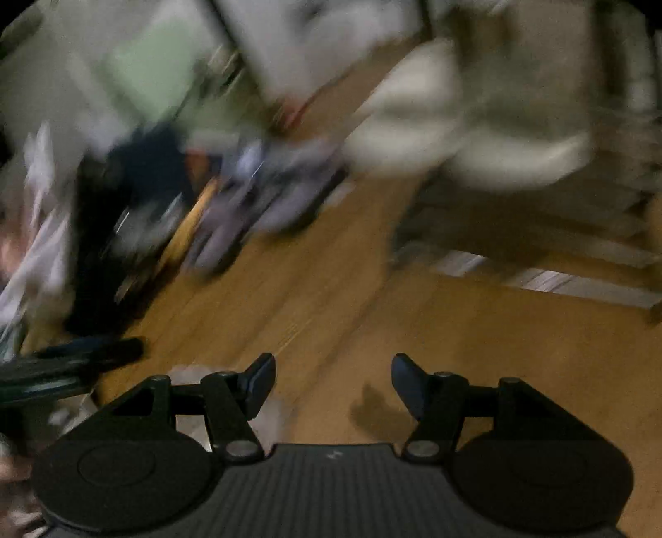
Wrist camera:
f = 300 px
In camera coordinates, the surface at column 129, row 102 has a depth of sixty-three centimetres.
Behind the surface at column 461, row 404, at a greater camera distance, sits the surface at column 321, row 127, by seventy-nine centimetres.
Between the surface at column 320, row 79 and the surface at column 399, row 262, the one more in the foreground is the surface at column 399, row 262.
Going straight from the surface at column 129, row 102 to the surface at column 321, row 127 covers sixty centimetres.
